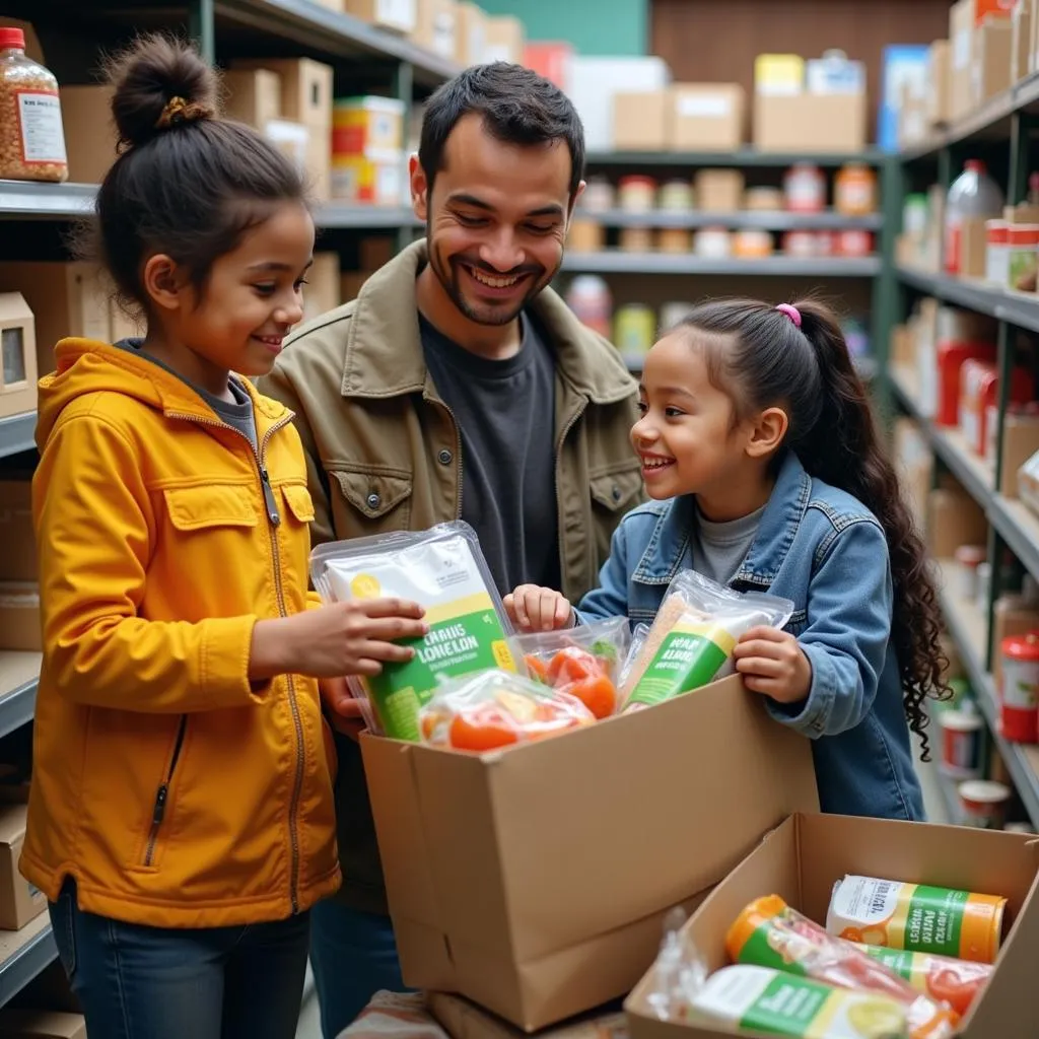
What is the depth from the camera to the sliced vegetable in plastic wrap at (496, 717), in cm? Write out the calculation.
Opposite edges: (421, 740), (583, 704)
Actual size across the line of sight ≈ 14.8 cm
Apparent size = √((583 − 421)² + (740 − 704)²) = 166 px
Focal length ≈ 1360 px
Depth = focal length × actual size ÷ apparent size = 1360 × 14.8 ÷ 166 = 121.3 cm
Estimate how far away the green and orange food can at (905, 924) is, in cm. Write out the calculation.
Opposite edges: (829, 902), (1002, 930)
Actual size across the line of sight ≈ 16.8 cm
Apparent size = √((1002 − 829)² + (930 − 902)²) = 175 px
Depth = focal length × actual size ÷ apparent size = 1360 × 16.8 ÷ 175 = 130.6 cm
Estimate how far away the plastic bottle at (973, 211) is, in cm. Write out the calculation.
Opposite edges: (981, 161), (953, 274)
Actual size across the line of sight ≈ 35.2 cm
Apparent size = √((981 − 953)² + (274 − 161)²) = 116 px
Depth = focal length × actual size ÷ apparent size = 1360 × 35.2 ÷ 116 = 412.7 cm
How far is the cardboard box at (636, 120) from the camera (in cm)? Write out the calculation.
Opposite edges: (642, 91), (642, 151)
Actual size across the line of sight ≈ 30.0 cm
Apparent size = 151 − 91 = 60 px
Depth = focal length × actual size ÷ apparent size = 1360 × 30.0 ÷ 60 = 680.0 cm
